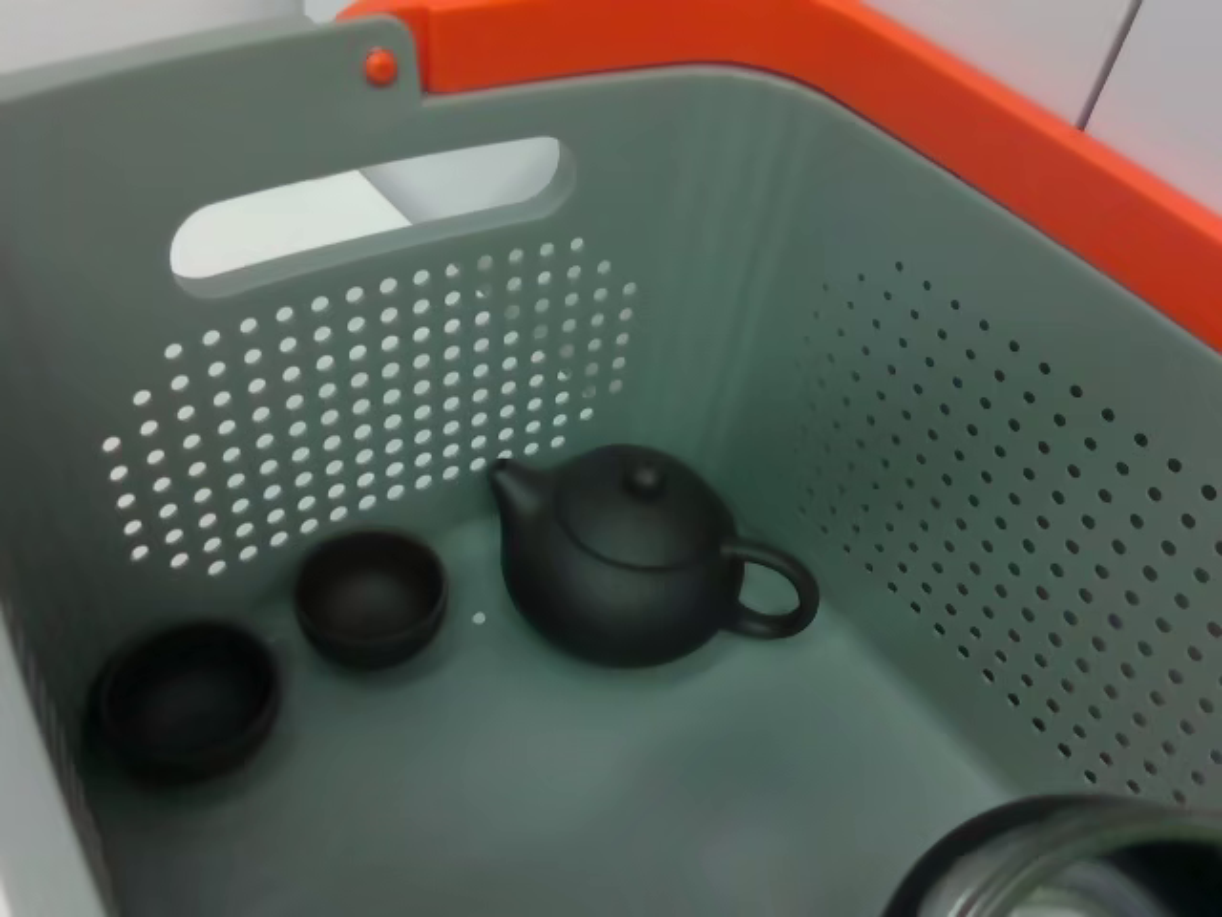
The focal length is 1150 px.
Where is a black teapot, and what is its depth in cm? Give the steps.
Position in the image: (625, 554)
Opposite edges: (504, 571), (750, 540)
Span in pixels = sqrt((750 - 504)^2 + (571 - 540)^2) = 248 px
Real span ≈ 8.3 cm
Distance from the camera = focal length * real span / span in pixels = 1150 * 8.3 / 248 = 38.5 cm
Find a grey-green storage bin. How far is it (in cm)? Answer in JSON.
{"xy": [745, 287], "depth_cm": 37.8}
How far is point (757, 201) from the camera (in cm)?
35.7
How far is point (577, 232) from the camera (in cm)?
35.3
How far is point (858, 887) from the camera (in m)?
0.345
